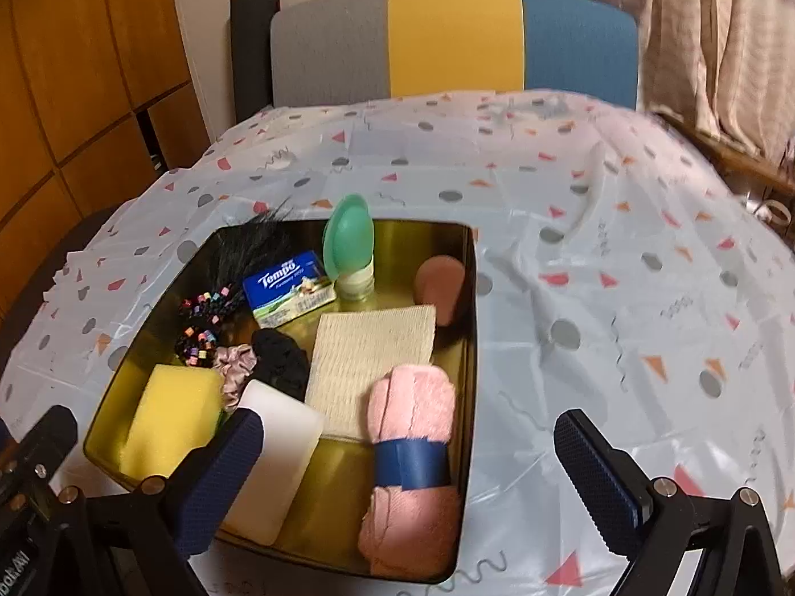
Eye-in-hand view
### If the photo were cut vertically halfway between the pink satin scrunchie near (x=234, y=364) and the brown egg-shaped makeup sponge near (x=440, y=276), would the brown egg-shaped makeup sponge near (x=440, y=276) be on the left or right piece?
Right.

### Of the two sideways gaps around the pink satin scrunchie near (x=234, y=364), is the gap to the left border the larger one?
No.

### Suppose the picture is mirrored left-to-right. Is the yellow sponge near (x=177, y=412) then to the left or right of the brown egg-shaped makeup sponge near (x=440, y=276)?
Right.

